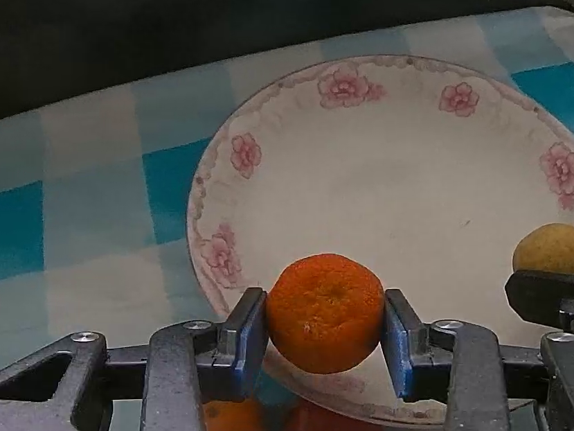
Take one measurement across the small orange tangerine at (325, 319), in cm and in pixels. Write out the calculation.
Real size ≈ 3.3 cm
Edge pixels: (325, 253), (325, 375)
Size in the image = 375 - 253 = 122 px
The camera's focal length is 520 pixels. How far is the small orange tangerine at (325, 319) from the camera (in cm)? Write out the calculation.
Distance = focal length · real size / size in the image = 520 · 3.3 / 122 = 14.1 cm
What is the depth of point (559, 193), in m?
0.227
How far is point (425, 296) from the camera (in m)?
0.207
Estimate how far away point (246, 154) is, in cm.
22.8
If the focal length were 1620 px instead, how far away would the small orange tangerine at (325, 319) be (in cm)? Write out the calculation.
Distance = focal length · real size / size in the image = 1620 · 3.3 / 122 = 43.8 cm
